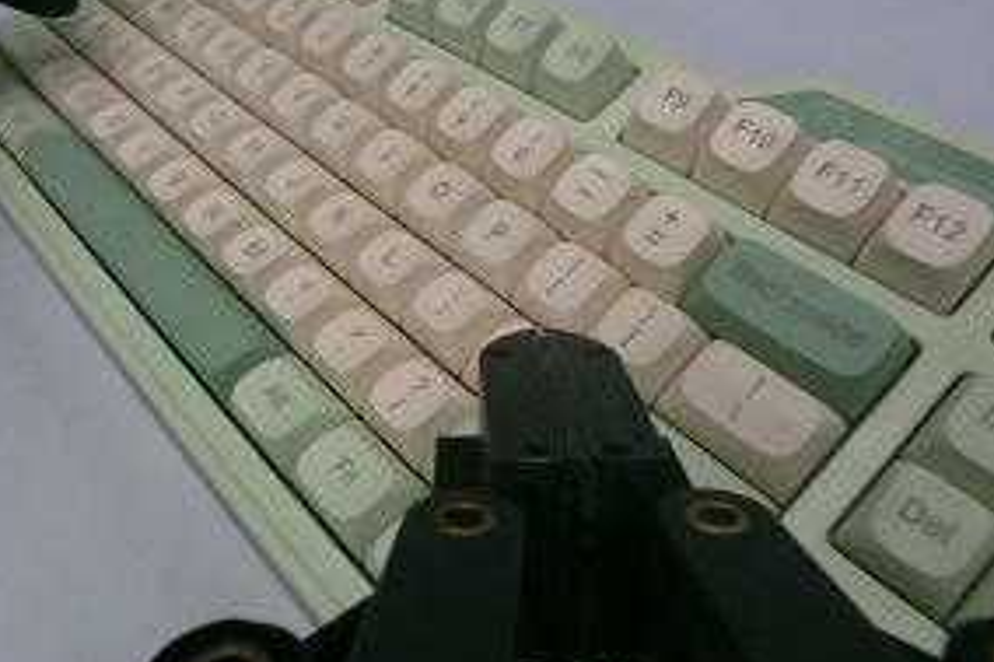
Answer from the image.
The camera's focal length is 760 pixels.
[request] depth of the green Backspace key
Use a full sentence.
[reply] Looking through the camera, the green Backspace key is about 0.130 m away.
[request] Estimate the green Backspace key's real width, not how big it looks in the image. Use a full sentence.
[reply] The green Backspace key has a width of 0.018 m.
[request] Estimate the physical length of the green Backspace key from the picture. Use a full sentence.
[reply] Tip to tip, the green Backspace key measures about 0.037 m.
